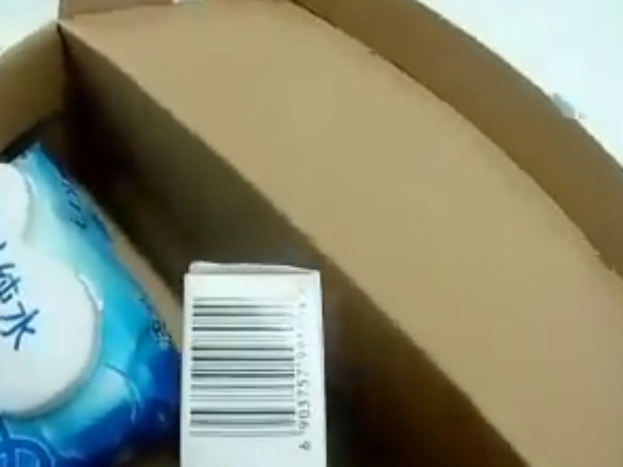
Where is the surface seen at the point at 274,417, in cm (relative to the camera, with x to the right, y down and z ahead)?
(-0.6, 3.4, 7.7)

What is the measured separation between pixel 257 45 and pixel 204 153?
0.082m

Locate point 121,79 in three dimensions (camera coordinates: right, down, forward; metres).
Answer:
(-0.063, -0.056, 0.139)

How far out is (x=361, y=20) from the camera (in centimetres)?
23.2

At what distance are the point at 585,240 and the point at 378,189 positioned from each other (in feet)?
0.422

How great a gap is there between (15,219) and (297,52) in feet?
0.454

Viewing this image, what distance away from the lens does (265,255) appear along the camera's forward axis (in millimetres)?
130

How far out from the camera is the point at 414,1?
210 mm

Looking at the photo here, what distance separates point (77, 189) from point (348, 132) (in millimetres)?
124

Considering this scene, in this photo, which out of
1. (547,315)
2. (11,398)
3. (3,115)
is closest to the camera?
(11,398)

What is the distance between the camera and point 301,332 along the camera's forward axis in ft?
0.280

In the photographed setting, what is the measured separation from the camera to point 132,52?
14.7 cm

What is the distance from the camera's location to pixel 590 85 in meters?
0.338

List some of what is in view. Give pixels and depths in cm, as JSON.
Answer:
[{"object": "wipe pack", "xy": [26, 342], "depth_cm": 11.5}, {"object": "box", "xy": [418, 247], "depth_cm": 12.6}]

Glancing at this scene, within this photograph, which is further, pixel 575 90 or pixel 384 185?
pixel 575 90

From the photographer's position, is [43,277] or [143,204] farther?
[143,204]

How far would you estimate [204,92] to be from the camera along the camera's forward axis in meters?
0.141

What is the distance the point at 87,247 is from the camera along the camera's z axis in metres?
0.148
